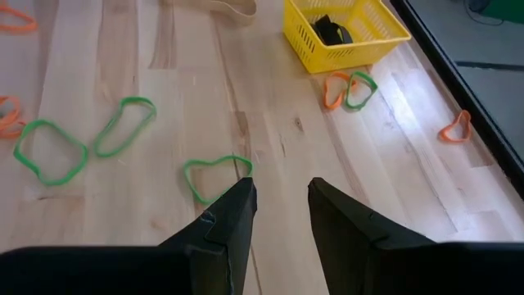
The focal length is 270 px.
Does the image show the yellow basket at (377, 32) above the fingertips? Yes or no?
yes
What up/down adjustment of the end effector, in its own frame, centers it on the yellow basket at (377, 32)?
up 0.074 m
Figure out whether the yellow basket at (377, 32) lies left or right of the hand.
right
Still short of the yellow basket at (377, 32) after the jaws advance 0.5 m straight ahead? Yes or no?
no
